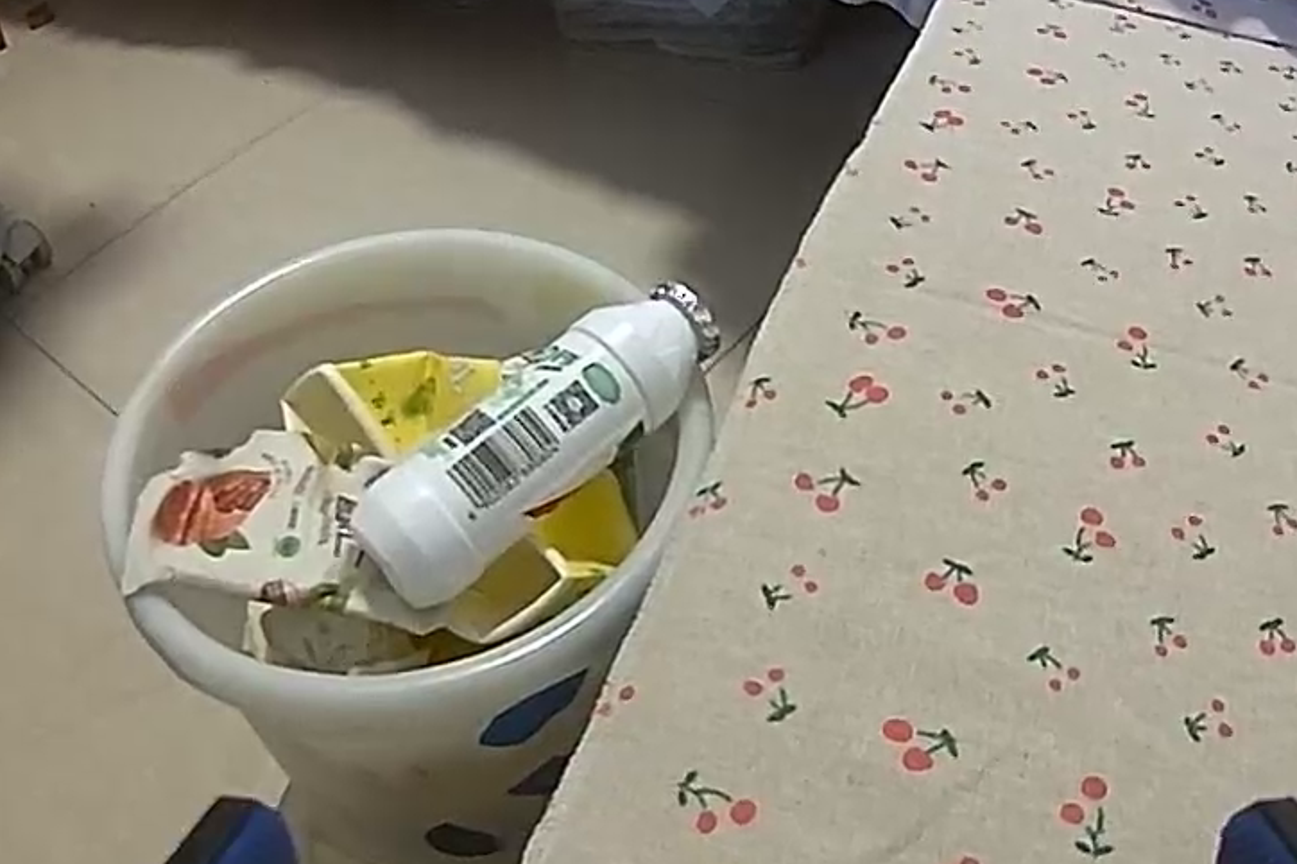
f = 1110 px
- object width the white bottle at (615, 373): 1.3 inches
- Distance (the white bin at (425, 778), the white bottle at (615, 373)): 5.0 inches
